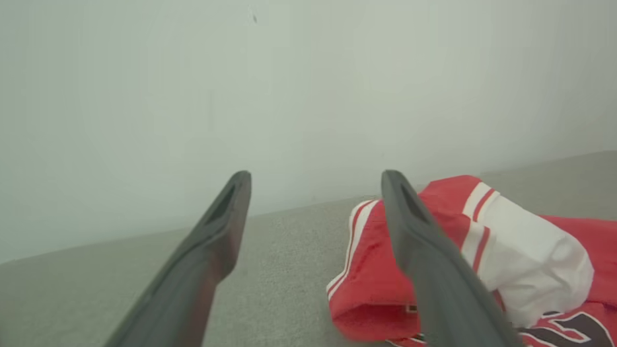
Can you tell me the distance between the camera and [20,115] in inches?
18.40

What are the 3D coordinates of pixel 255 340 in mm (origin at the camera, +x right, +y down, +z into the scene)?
(-42, 131, 251)

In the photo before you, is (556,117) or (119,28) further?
(556,117)

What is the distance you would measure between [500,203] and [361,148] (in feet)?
1.159

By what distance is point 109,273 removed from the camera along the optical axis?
1.152ft

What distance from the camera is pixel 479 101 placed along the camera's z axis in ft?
2.059

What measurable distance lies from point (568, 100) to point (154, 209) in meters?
0.869

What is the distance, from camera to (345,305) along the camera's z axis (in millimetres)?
211

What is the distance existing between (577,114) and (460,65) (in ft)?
1.113

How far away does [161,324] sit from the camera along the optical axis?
6.1 cm

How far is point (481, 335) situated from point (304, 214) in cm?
37.1

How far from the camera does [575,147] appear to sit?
2.374 ft

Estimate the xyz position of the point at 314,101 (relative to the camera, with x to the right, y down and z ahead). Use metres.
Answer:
(0.010, -0.125, 0.559)

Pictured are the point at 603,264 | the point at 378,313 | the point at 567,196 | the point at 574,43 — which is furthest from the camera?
the point at 574,43

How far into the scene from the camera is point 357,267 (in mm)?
221

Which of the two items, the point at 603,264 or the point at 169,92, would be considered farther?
the point at 169,92

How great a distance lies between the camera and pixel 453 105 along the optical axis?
2.032 feet

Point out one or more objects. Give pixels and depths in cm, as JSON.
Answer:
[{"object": "white wall", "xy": [152, 51], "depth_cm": 47.8}]
